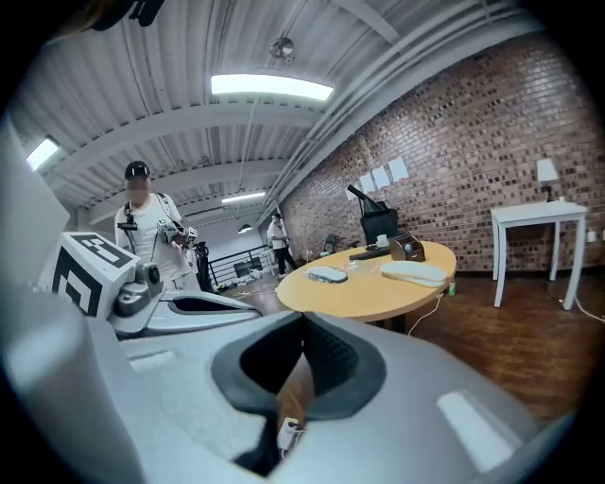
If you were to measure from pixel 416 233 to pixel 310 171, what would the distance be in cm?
262.4

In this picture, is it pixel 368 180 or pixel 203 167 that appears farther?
pixel 203 167

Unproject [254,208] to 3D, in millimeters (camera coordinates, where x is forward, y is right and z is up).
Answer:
(5303, -1899, 1270)

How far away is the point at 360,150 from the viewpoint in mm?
1997

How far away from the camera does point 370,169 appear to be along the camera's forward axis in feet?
6.490

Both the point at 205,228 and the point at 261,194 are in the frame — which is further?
the point at 205,228

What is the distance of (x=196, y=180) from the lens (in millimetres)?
2457

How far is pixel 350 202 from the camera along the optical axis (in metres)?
2.531

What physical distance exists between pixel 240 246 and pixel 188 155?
3638mm

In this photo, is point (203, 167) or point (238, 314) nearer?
point (238, 314)

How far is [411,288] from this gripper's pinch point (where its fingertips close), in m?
0.465

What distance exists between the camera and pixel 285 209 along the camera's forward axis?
16.279ft

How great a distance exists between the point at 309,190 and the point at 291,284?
310.1 cm

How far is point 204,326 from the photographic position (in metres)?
0.093

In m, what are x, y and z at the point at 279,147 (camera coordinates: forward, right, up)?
(2.885, -0.554, 2.117)

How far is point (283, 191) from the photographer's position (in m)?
4.761

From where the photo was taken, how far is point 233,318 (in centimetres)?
11.4

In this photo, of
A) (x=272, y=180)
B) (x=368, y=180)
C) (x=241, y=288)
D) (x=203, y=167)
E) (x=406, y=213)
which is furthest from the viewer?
(x=272, y=180)

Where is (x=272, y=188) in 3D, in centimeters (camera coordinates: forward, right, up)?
(418.2, -95.2, 161.4)

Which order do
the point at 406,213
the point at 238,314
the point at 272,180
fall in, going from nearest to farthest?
the point at 238,314
the point at 406,213
the point at 272,180

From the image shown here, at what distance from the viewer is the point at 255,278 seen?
14.462 ft

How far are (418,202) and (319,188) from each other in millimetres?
2084

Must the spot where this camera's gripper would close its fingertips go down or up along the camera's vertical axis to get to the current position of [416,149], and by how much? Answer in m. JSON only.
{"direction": "up", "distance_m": 1.183}

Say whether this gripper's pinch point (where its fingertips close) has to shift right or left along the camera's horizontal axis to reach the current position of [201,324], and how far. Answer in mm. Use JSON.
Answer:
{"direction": "left", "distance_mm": 77}

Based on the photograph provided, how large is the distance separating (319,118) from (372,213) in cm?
187.2

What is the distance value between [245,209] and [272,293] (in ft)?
11.904

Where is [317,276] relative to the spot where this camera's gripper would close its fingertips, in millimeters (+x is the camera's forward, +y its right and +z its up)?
(638, 78, -135)
